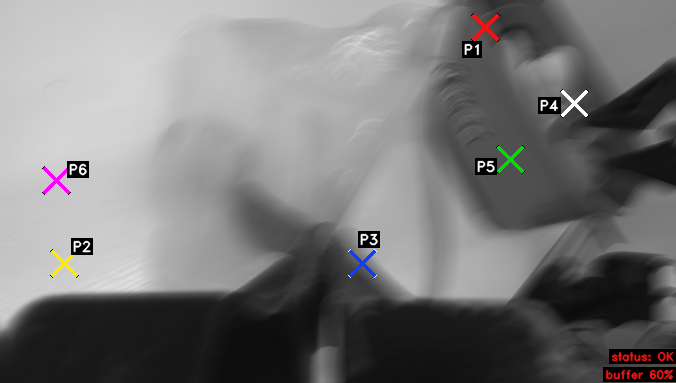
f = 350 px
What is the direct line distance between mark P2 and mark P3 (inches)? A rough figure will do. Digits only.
11
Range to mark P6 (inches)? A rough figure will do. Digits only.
11
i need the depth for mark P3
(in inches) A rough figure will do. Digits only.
4
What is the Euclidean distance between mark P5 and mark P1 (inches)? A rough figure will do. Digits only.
6
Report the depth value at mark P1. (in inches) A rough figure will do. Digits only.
15
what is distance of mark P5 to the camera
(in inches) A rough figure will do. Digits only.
16
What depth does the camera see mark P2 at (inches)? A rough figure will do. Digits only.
11
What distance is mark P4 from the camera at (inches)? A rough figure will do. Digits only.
20
